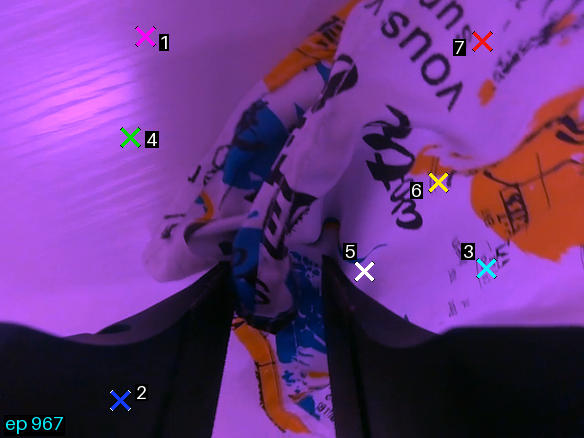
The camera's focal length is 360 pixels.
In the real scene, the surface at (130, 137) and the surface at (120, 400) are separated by 0.09 meters, point to point.
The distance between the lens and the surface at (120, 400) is 0.06 meters.
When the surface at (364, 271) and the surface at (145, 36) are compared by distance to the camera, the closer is the surface at (145, 36).
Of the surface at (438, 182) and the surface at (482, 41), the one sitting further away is the surface at (438, 182).
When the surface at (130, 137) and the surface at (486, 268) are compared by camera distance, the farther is the surface at (486, 268).
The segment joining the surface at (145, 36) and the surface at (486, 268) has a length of 0.16 meters.
